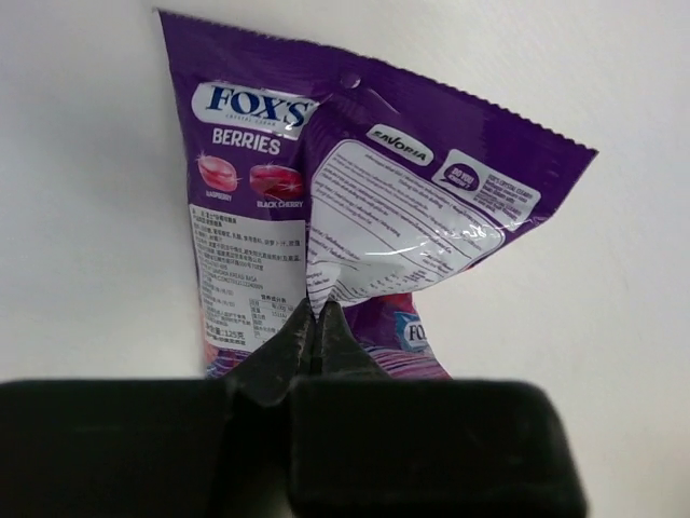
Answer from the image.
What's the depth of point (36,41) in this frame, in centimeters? 13.8 cm
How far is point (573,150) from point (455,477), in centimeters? 11.6 cm
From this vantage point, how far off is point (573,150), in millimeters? 119 mm
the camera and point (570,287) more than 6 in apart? yes
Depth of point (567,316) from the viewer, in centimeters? 25.5 cm
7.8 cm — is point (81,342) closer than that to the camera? no
